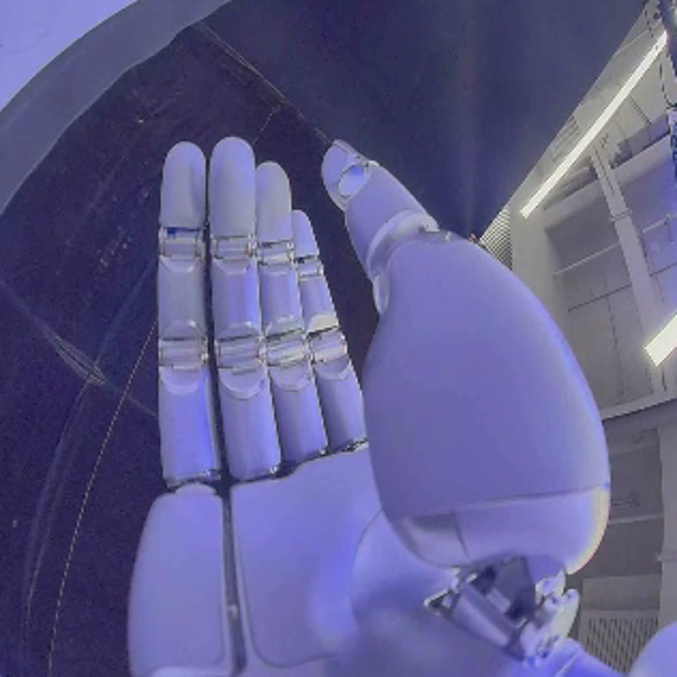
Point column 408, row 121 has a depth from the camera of 92.2 cm.
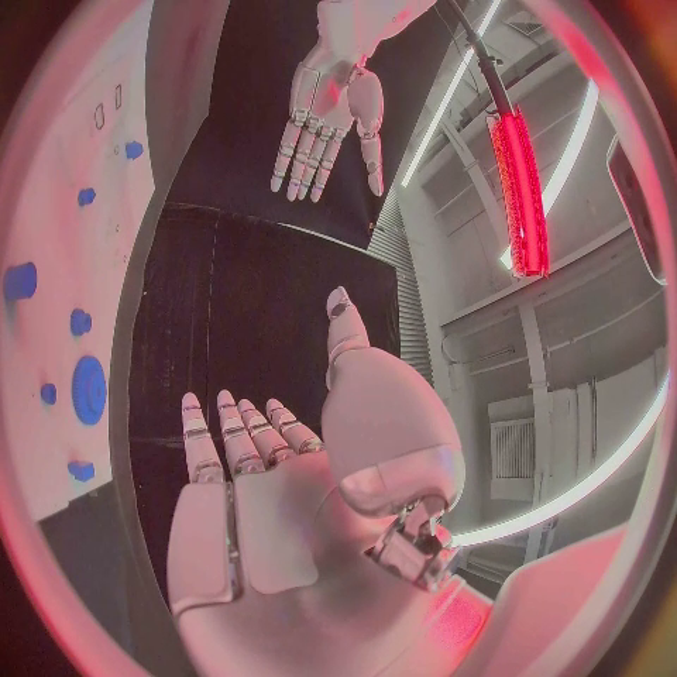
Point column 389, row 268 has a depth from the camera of 121.6 cm.
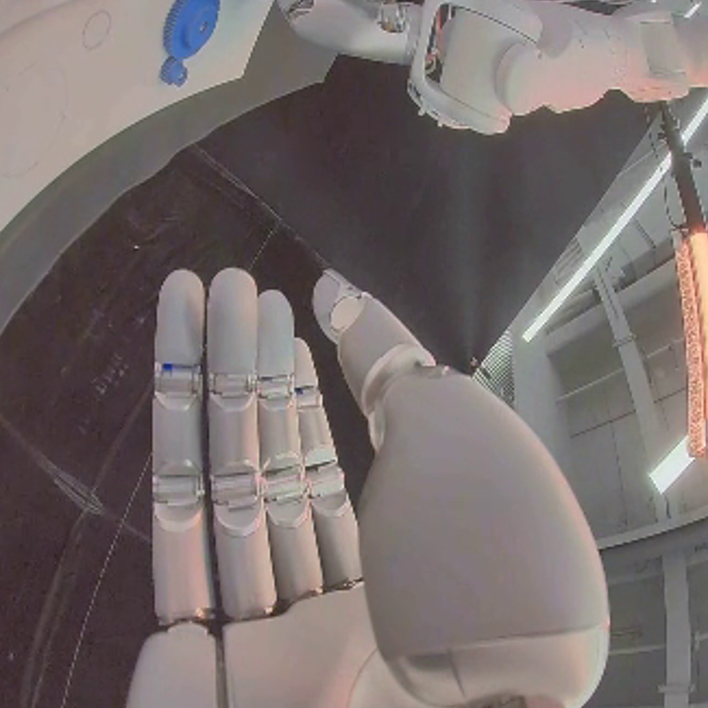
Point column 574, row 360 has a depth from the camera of 242.9 cm.
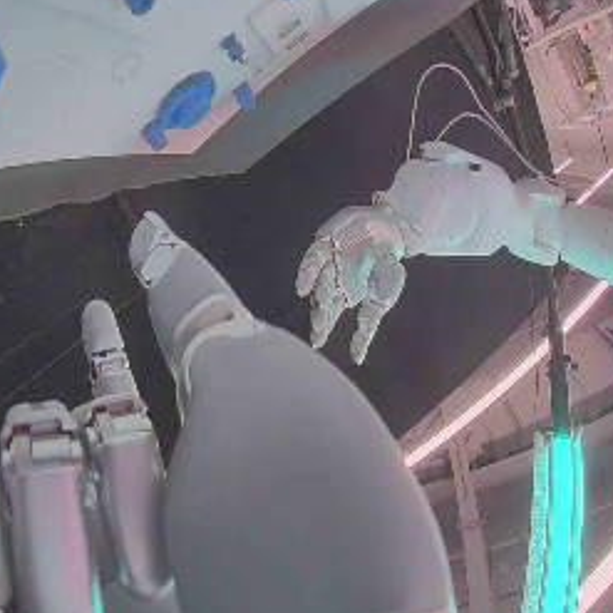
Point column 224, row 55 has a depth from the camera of 27.3 cm.
